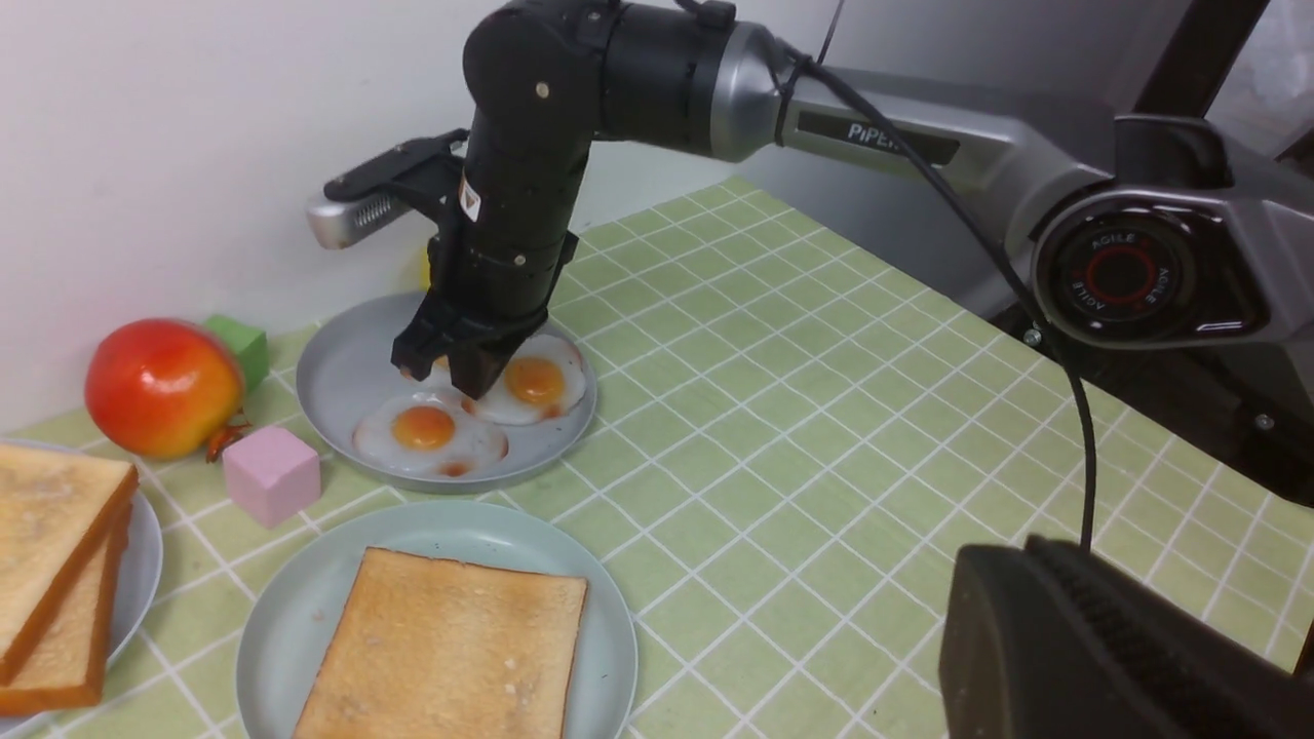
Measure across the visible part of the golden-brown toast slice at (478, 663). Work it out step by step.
Physical size ~ 11.1 cm
Edges: (331, 642), (569, 677)
Size in pixels = sqrt((569 - 331)**2 + (677 - 642)**2) = 241 px
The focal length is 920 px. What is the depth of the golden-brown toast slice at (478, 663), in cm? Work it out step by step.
Distance = focal length * physical size / size in pixels = 920 * 11.1 / 241 = 42.4 cm
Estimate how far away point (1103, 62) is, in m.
1.568
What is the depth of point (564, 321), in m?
0.708
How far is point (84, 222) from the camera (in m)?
0.490
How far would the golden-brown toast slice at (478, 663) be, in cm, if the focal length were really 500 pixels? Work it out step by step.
Distance = focal length * physical size / size in pixels = 500 * 11.1 / 241 = 23.0 cm
